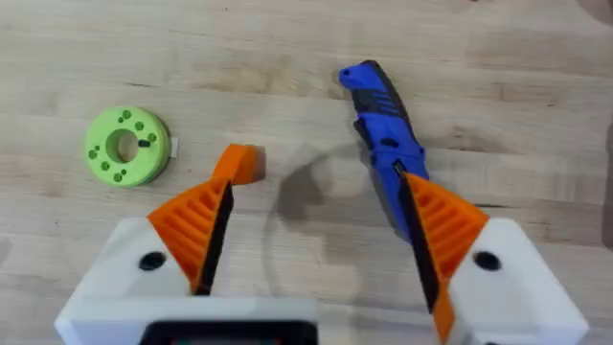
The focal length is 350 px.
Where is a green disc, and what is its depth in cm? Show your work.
Position in the image: (120, 121)
Endpoints: (85, 147), (170, 147)
Apparent size = 170 - 85 = 85 px
True size ≈ 9.0 cm
Depth = focal length * true size / apparent size = 350 * 9.0 / 85 = 37.1 cm
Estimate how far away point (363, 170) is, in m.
0.388
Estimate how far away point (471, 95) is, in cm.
38.4
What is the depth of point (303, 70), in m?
0.393
